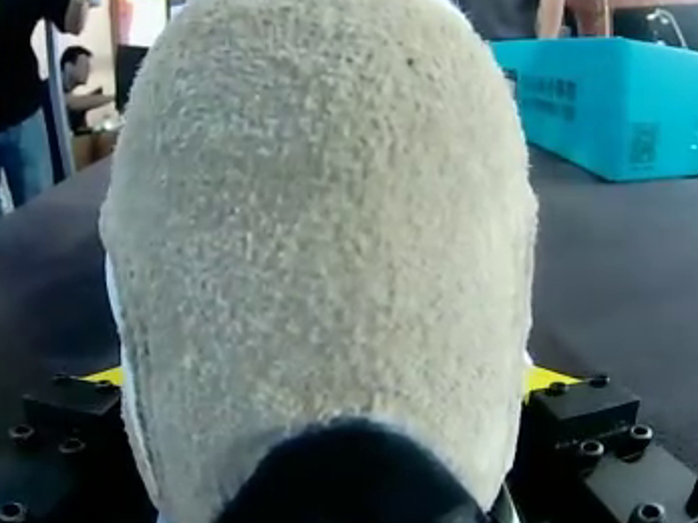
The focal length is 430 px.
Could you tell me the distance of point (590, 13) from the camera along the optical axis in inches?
180.18

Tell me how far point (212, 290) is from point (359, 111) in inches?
1.03

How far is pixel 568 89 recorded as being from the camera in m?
0.402

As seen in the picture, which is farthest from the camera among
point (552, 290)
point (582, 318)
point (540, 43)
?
point (540, 43)

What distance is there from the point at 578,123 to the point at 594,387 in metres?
0.412

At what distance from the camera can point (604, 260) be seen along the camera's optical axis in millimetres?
226

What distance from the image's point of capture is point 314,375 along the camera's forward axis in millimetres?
47

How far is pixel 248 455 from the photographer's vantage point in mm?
47

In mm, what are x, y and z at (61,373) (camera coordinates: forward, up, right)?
(154, -55, -127)

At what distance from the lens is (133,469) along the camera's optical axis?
72 millimetres

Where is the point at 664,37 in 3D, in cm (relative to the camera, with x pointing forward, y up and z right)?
(422.1, 301.6, 467.6)

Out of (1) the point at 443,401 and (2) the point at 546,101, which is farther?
(2) the point at 546,101

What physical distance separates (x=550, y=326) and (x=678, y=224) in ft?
0.630

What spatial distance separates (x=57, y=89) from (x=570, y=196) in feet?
5.158

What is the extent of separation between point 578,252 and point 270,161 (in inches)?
9.68

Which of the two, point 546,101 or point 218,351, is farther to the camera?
point 546,101

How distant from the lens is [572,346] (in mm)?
163

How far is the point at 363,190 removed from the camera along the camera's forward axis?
0.046m

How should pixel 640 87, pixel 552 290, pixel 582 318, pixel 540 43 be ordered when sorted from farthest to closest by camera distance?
1. pixel 540 43
2. pixel 640 87
3. pixel 552 290
4. pixel 582 318

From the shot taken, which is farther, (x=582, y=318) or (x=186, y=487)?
(x=582, y=318)

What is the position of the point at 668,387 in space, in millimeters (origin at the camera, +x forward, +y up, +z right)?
(129, -55, 127)

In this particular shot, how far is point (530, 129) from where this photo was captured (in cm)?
50.9

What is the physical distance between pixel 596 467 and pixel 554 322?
5.19 inches
